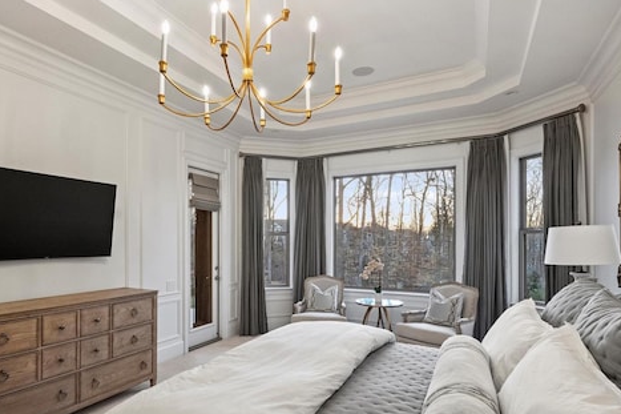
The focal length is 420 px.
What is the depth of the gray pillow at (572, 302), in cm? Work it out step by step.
Opposite edges: (595, 278), (552, 326)
Real span: about 34.2 cm
Span in the image = sqrt((595 - 552)^2 + (326 - 278)^2) = 64 px
Depth = focal length * real span / span in the image = 420 * 34.2 / 64 = 224.4 cm
